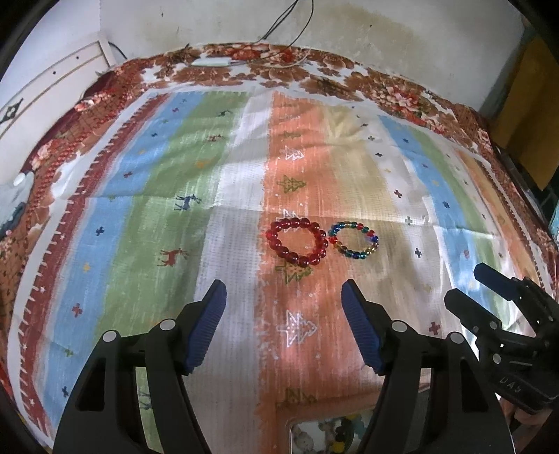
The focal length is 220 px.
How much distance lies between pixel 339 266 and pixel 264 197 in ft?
0.442

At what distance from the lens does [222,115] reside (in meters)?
0.393

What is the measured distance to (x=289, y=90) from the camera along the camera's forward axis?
517mm

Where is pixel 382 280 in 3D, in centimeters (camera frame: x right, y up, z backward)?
(12.4, -6.3, -24.5)

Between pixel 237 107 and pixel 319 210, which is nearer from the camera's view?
pixel 319 210

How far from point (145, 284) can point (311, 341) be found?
0.615ft

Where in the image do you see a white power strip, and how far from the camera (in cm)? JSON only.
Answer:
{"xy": [213, 63], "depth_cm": 56.4}

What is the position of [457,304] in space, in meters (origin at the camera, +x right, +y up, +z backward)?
(0.123, -0.052, -0.108)

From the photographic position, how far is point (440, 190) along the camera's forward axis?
0.373 metres

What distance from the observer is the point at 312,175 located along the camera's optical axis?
32.9 cm

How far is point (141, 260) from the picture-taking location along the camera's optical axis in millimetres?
209

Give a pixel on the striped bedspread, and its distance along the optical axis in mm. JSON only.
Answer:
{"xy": [157, 195], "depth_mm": 262}

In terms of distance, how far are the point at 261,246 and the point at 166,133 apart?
0.305 m

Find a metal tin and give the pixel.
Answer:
(291, 429)

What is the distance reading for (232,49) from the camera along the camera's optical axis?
0.601 metres

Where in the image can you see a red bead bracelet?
[305, 260]

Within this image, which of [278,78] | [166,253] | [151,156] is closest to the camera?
[166,253]

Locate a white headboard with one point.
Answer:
(52,83)

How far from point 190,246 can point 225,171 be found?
0.422 feet

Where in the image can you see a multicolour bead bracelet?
(349, 253)

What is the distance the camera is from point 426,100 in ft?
2.163

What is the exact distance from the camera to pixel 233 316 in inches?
7.74

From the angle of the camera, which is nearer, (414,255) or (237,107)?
(414,255)
